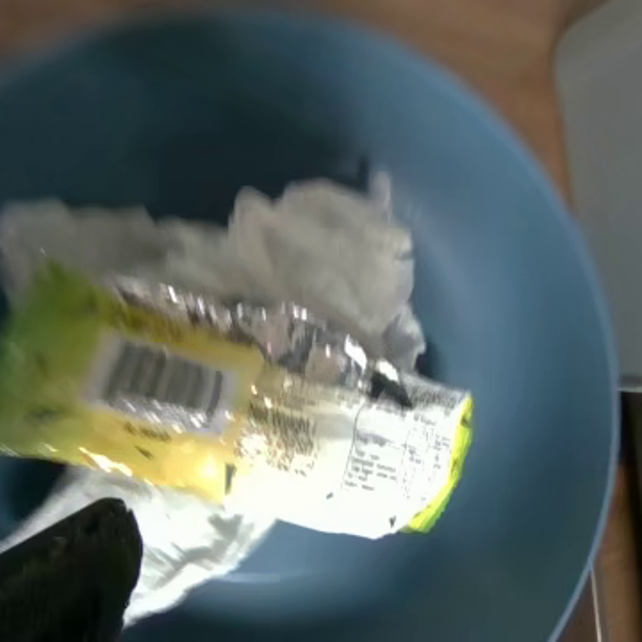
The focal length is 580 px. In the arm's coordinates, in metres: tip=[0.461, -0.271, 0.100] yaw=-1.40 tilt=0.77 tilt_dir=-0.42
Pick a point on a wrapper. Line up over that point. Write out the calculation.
Wrapper: at (236, 419)
Where the gripper would land: (280, 485)
Gap right in the image ≈ -0.014 m
Gap up in the image ≈ 0.017 m
Image right, in the arm's axes = (cos(yaw), sin(yaw)) = (cos(-1.40), sin(-1.40)) = (0.170, -0.985)
Image up, in the arm's axes = (-sin(yaw), cos(yaw)) = (0.985, 0.170)
Move = gap right × image right + gap up × image up = -0.014 × (0.170, -0.985) + 0.017 × (0.985, 0.170) = (0.014, 0.017) m
Target = tip + move = (0.461, -0.271) + (0.014, 0.017) = (0.475, -0.254) m
Length of the move = √(0.014² + 0.017²) = 0.022 m
Lined up already (within 0.02 m)? 0.022 ≥ 0.02, so no
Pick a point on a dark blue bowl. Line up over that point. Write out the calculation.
Dark blue bowl: at (546, 411)
Where the gripper would land: (280, 485)
Gap right in the image ≈ 0.089 m
Gap up in the image ≈ 0.020 m
Image right, in the arm's axes = (cos(yaw), sin(yaw)) = (cos(-1.40), sin(-1.40)) = (0.170, -0.985)
Image up, in the arm's axes = (-sin(yaw), cos(yaw)) = (0.985, 0.170)
Move = gap right × image right + gap up × image up = 0.089 × (0.170, -0.985) + 0.020 × (0.985, 0.170) = (0.035, -0.084) m
Target = tip + move = (0.461, -0.271) + (0.035, -0.084) = (0.496, -0.355) m
Length of the move = √(0.035² + (-0.084)²) = 0.091 m
Lined up already (within 0.02 m)? 0.091 ≥ 0.02, so no
